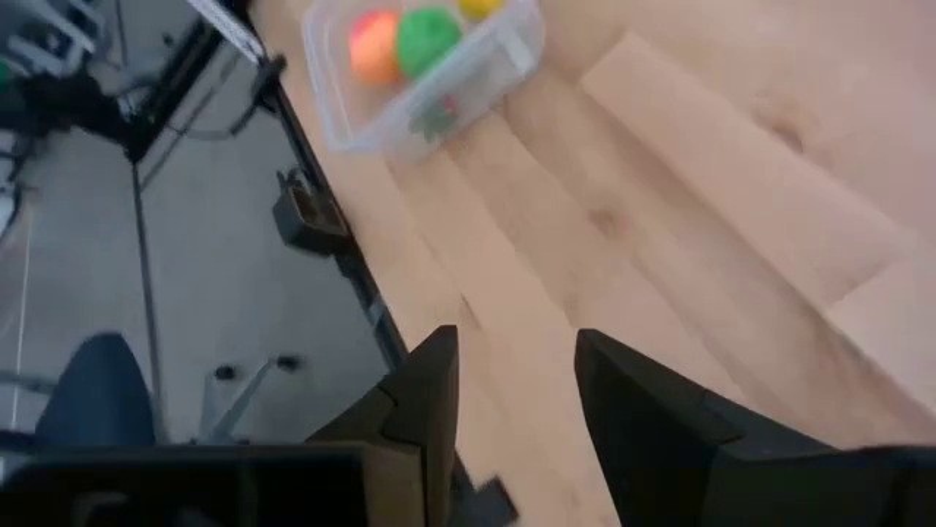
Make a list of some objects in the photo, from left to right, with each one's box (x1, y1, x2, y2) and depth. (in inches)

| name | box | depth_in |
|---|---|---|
| blue office chair | [0, 334, 155, 455] | 50.2 |
| clear plastic container | [304, 0, 546, 160] | 11.5 |
| orange ball | [348, 10, 401, 85] | 14.3 |
| green ball | [396, 7, 462, 79] | 13.0 |

